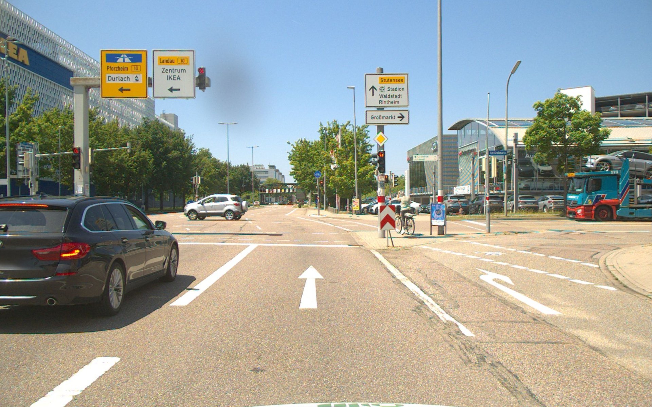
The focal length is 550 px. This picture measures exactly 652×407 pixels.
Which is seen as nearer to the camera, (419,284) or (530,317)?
(530,317)

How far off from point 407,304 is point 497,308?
1334 mm

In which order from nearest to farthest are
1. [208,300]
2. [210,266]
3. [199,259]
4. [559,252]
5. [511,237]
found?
[208,300] → [210,266] → [199,259] → [559,252] → [511,237]

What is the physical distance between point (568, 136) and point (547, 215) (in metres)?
5.11

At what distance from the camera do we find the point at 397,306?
8.09 meters

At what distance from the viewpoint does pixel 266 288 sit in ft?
31.1

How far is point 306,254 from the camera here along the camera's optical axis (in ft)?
49.3

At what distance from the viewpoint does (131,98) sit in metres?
21.2

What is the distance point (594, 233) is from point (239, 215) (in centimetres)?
2134

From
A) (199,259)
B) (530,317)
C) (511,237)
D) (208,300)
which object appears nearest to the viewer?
(530,317)

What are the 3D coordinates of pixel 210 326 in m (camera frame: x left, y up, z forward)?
(1.46, -1.45, 6.60)

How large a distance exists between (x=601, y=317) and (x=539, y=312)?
81 centimetres

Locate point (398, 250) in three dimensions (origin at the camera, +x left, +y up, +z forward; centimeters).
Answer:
(-204, -145, 1651)

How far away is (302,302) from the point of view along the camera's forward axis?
814cm

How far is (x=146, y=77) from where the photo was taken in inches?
834

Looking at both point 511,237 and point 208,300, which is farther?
point 511,237

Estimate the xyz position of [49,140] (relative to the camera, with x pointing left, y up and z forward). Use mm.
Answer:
(32552, 6526, 63283)

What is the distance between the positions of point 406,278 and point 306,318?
13.6 ft

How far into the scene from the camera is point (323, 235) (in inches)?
881

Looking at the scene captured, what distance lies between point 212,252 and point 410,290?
744cm

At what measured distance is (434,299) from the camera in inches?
343

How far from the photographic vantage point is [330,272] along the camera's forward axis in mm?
11426
